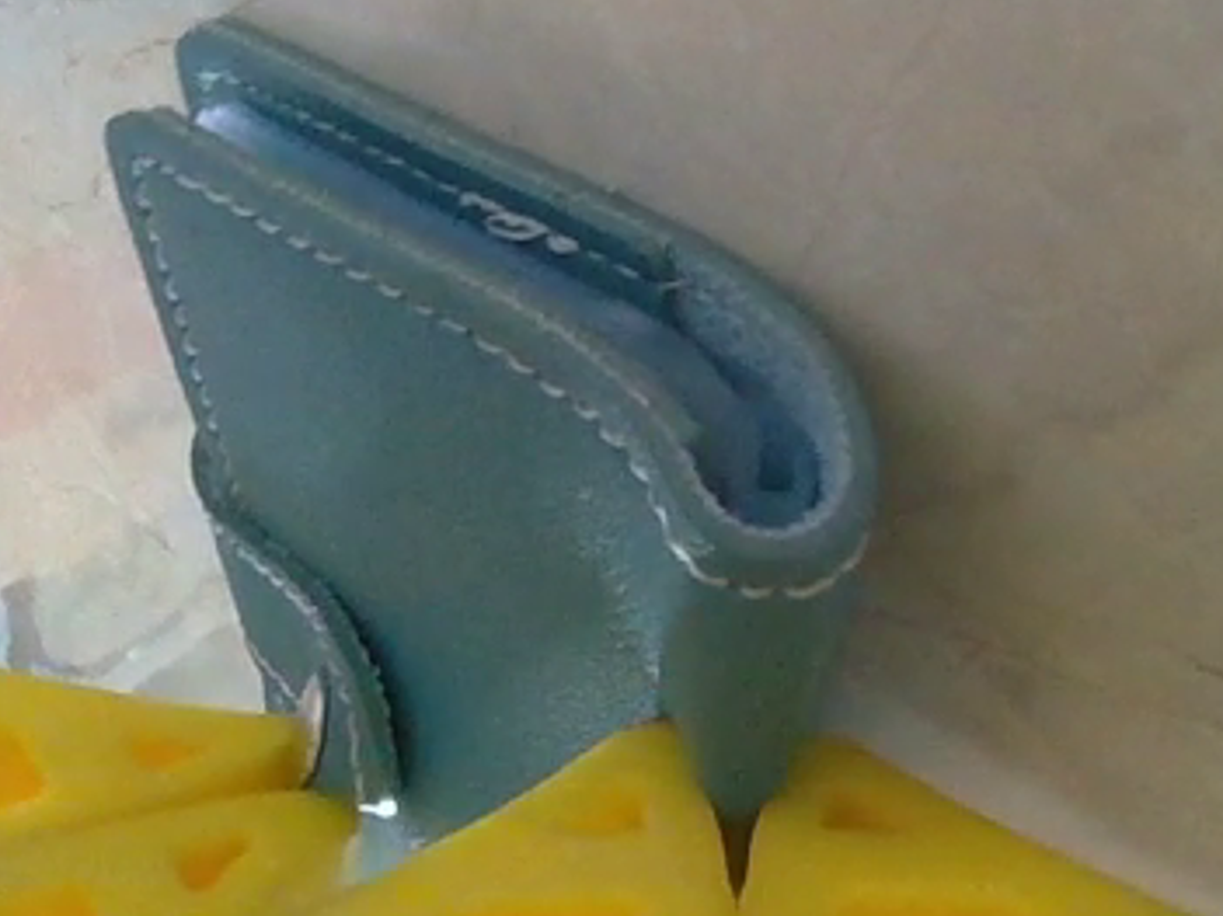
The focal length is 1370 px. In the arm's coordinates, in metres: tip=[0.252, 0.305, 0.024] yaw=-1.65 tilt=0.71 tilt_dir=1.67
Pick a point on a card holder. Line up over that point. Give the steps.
Card holder: pixel (541, 475)
Going straight down, the gripper lands at: (863, 688)
Error right in the image ~ -0.016 m
Error up in the image ~ 0.023 m
Image right, in the arm's axes = (cos(yaw), sin(yaw)) = (cos(-1.65), sin(-1.65)) = (-0.079, -0.997)
Image up, in the arm's axes = (-sin(yaw), cos(yaw)) = (0.997, -0.079)
Move = error right * image right + error up * image up = -0.016 * (-0.079, -0.997) + 0.023 * (0.997, -0.079) = (0.024, 0.014) m
Goal = tip + move = (0.252, 0.305) + (0.024, 0.014) = (0.276, 0.319) m
Distance to move = sqrt(0.024**2 + 0.014**2) = 0.028 m
Lined up to begin with (within 0.02 m)? 0.028 >= 0.02, so no
